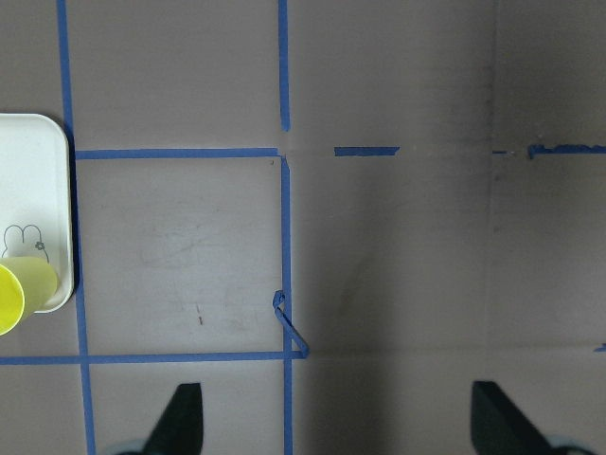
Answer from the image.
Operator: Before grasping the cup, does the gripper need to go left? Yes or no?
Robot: Yes.
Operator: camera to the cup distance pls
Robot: 43.8 centimetres.
